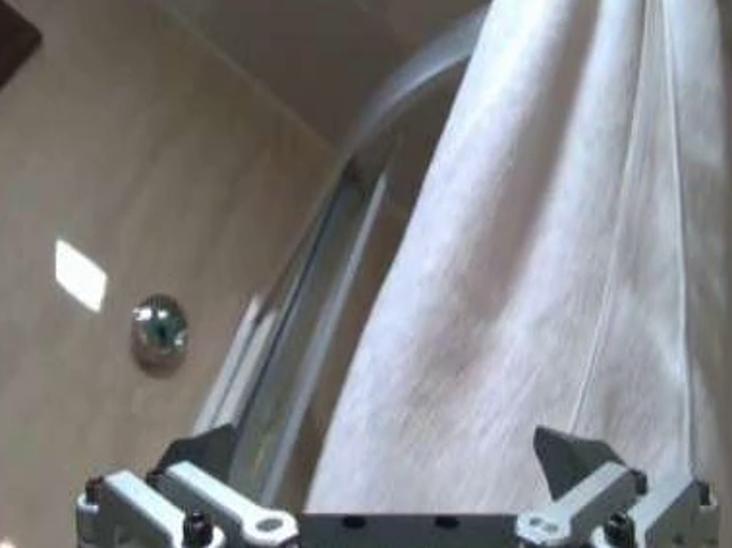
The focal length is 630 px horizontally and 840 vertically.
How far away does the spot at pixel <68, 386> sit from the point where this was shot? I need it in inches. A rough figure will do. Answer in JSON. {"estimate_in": 36}
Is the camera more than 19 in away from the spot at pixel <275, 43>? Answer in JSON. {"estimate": true}
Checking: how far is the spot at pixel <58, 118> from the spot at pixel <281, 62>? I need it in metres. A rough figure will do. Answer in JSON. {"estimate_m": 0.40}
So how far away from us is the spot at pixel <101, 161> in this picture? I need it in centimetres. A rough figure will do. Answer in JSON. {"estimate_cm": 106}
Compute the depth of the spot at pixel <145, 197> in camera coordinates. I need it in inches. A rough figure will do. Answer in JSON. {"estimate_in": 42}
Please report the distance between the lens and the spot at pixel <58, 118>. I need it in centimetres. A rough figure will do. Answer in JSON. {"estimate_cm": 105}
